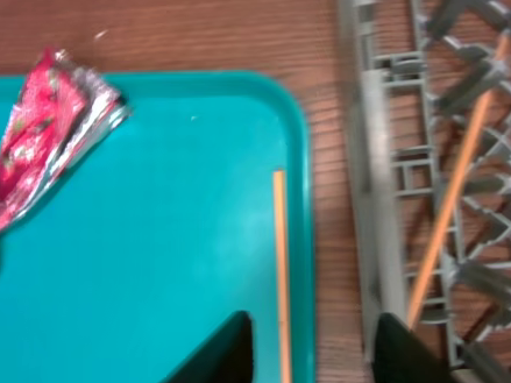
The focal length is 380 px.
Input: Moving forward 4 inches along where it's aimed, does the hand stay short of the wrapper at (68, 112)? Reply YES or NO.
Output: YES
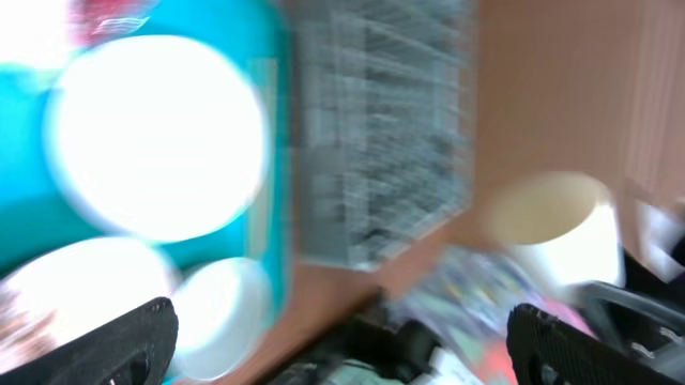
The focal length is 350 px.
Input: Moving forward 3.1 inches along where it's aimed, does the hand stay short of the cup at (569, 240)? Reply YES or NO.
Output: YES
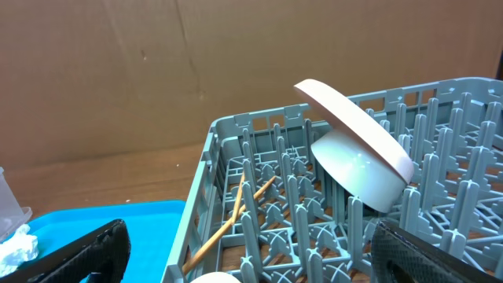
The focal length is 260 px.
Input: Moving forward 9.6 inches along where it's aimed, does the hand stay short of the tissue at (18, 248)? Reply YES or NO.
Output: NO
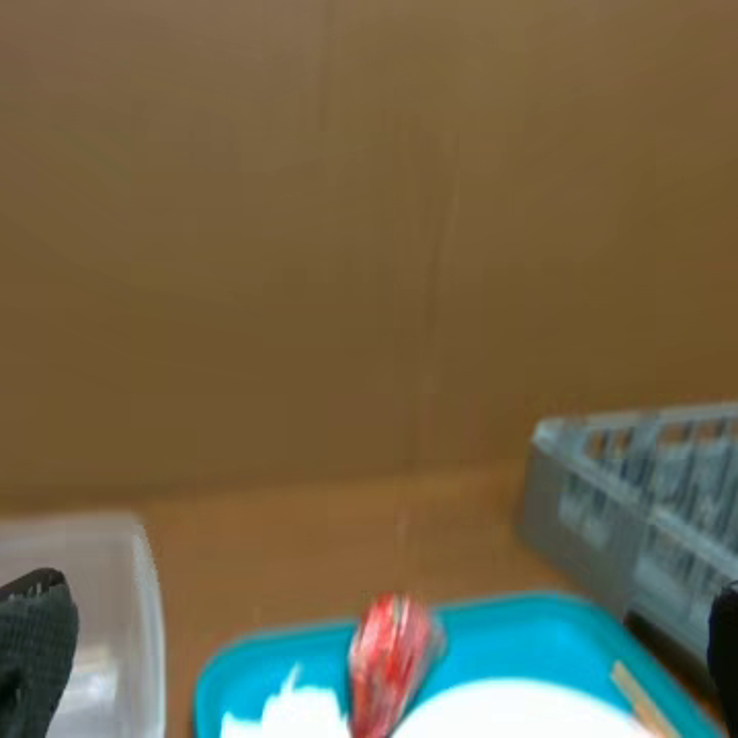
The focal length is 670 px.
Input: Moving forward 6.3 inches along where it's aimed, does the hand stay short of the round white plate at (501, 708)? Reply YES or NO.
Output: YES
